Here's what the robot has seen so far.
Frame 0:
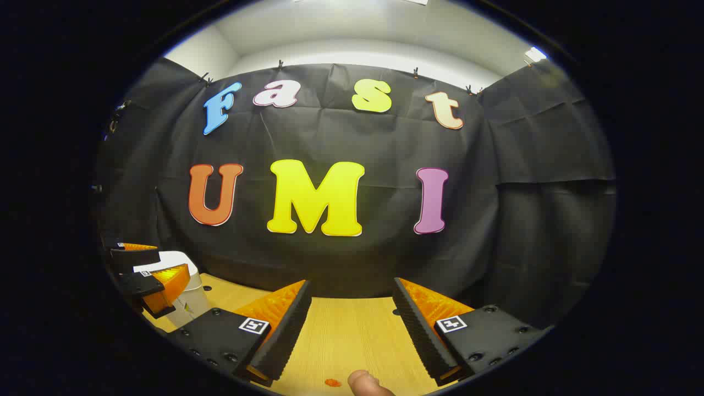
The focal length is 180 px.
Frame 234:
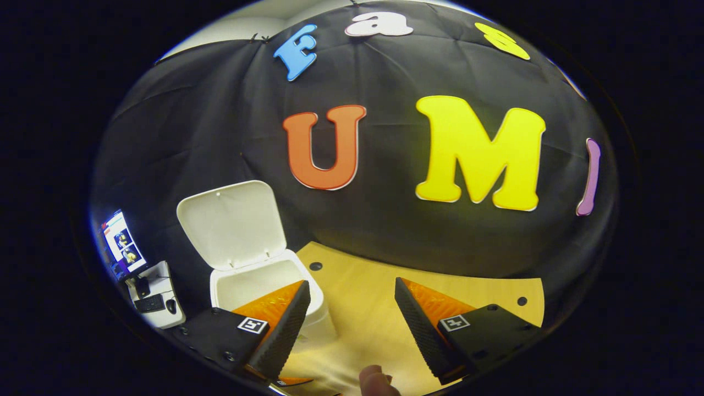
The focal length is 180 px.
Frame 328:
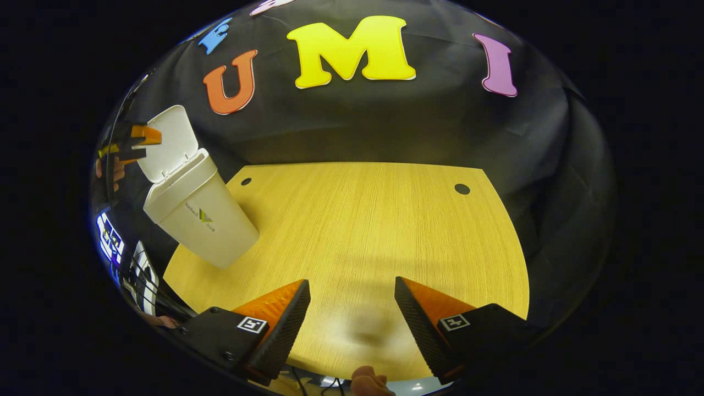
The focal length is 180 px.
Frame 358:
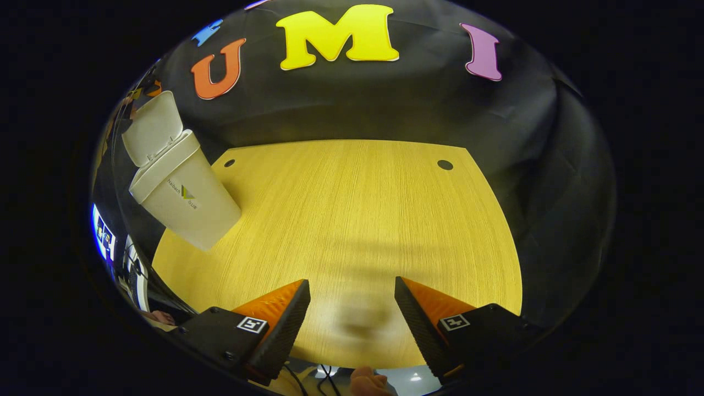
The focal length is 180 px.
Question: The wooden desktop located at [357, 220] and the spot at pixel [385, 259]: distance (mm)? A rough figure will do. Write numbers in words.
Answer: One hundred seventeen millimetres.

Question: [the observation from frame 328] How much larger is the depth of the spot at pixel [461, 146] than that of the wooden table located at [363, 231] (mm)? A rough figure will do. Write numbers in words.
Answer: Sixty-eight millimetres.

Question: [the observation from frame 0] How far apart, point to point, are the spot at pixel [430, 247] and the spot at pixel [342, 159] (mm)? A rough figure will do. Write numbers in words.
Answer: Five hundred forty-three millimetres.

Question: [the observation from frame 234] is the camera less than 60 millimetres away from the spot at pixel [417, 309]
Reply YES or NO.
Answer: NO.

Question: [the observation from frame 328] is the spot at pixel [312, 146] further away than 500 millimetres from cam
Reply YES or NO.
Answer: YES.

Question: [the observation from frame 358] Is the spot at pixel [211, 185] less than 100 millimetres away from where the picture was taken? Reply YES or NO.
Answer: NO.

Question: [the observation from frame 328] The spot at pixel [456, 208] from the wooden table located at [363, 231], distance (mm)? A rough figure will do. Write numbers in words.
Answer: Two hundred seventy-one millimetres.

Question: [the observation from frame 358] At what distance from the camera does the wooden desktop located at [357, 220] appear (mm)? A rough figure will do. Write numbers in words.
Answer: Three hundred eighty-eight millimetres.

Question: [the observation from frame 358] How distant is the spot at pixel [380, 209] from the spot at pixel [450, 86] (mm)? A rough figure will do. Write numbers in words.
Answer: Four hundred eighty-three millimetres.

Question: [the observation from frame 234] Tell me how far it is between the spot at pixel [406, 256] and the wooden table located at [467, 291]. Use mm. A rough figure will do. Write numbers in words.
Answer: Two hundred seventy-eight millimetres.

